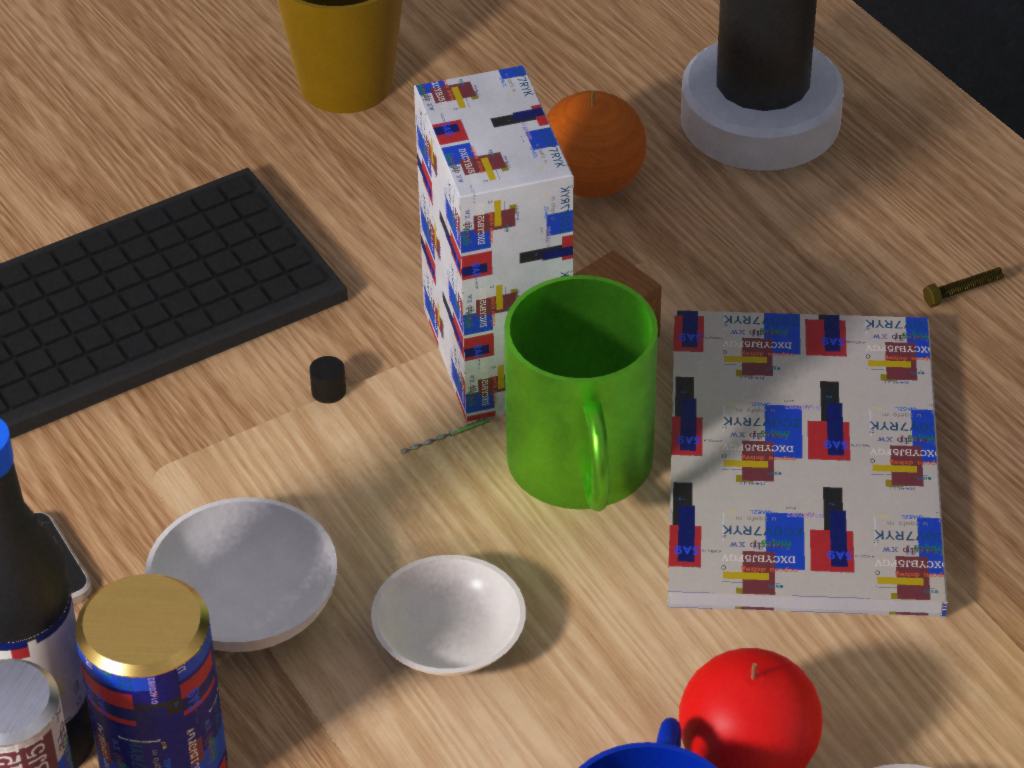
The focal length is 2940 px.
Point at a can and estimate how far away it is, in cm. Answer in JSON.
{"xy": [151, 675], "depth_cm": 142.6}
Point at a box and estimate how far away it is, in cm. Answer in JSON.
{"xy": [487, 219], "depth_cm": 159.9}
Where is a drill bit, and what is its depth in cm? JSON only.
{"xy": [449, 434], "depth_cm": 169.6}
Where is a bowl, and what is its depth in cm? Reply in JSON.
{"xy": [250, 568], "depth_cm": 162.4}
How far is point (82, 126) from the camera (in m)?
1.899
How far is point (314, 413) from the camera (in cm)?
171.3
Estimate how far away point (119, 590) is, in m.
1.459
